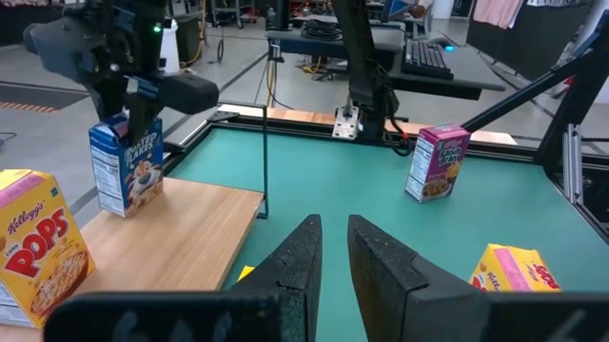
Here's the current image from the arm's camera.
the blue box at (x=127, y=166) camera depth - 37 centimetres.
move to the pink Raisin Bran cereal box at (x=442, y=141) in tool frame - Right 20 centimetres, down 6 centimetres and forward 36 centimetres.
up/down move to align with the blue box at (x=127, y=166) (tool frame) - Down 6 centimetres.
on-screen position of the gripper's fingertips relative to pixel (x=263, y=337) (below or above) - Above.
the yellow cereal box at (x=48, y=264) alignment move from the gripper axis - Left 24 centimetres and down 11 centimetres.
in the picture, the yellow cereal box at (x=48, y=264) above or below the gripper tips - Below.
